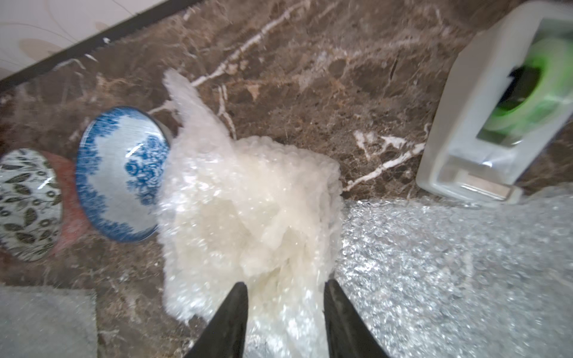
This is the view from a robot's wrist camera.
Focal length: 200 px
- Looking at the gripper, is the bubble wrap sheet at column 454, row 279 off to its left or its right?
- right
- Question for the scene: gripper goes 0.03 meters ahead in its facing direction — is the bubble wrap sheet at column 454, row 279 still beyond it? (yes/no)
- yes
- The blue-patterned bowl at column 124, row 147, relative to the gripper: left side or right side?
- left
- Along the line the hand is pointing, how far ahead of the fingertips does the blue-patterned bowl at column 124, row 147 lie?
- 0.143 meters
